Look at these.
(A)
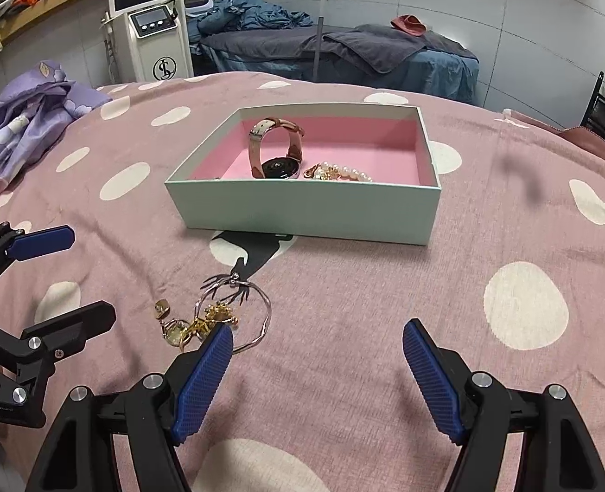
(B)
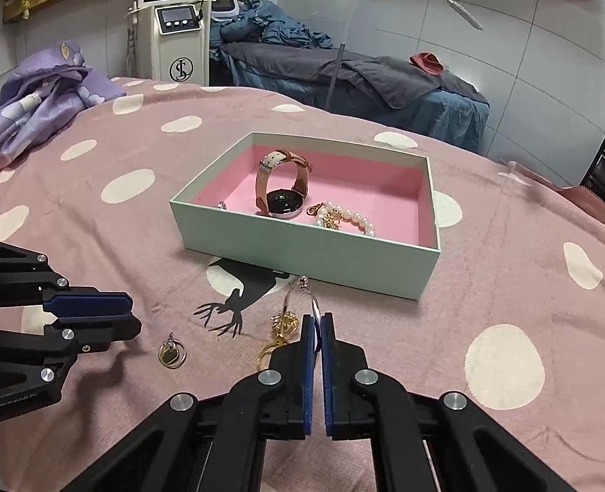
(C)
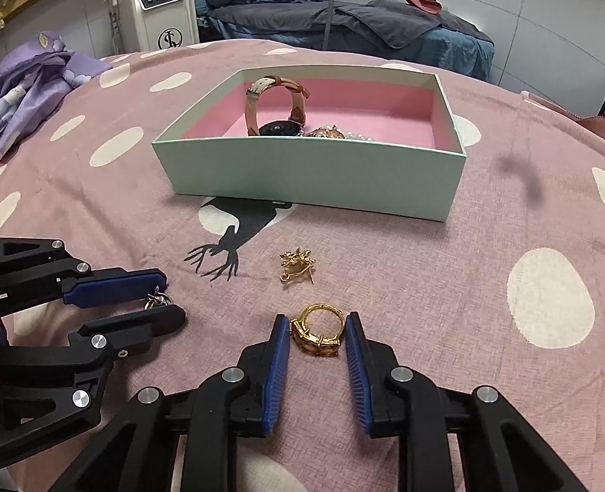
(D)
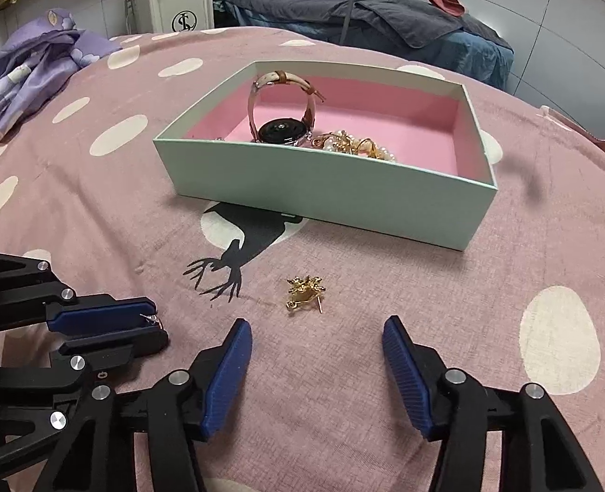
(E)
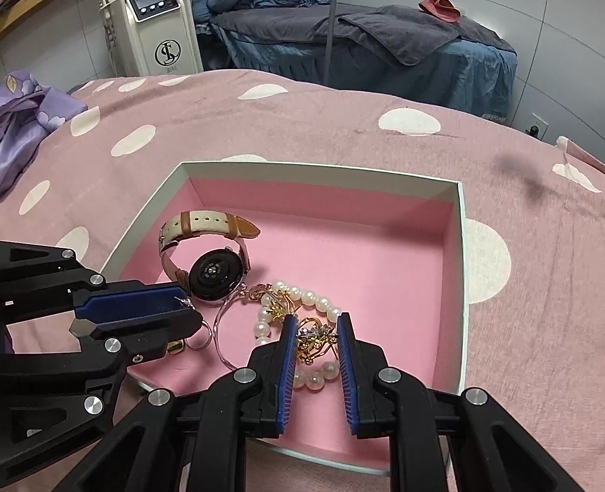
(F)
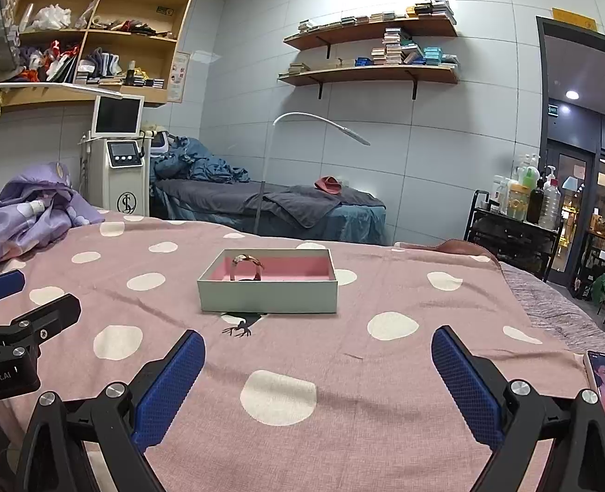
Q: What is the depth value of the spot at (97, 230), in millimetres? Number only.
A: 617
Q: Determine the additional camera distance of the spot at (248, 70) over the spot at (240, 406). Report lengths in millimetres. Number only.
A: 2008
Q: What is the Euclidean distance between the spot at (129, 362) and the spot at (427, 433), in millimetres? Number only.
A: 292
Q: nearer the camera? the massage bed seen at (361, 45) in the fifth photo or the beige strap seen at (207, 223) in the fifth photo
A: beige strap
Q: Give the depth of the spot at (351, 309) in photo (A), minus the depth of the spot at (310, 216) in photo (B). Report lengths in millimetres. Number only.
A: -107
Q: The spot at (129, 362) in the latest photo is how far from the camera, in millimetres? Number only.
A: 243
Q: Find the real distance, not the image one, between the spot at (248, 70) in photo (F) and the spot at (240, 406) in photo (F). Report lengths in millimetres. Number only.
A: 2693
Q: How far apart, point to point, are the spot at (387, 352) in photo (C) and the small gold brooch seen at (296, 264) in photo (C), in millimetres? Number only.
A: 67
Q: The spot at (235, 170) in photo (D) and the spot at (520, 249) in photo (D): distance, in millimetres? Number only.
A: 180
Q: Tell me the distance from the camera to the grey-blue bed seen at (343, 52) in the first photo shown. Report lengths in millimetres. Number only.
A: 723
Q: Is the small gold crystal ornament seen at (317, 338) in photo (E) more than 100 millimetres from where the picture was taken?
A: yes
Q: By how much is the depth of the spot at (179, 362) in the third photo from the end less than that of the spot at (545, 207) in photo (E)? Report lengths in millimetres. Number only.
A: 56
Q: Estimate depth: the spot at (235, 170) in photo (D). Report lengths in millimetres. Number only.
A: 154
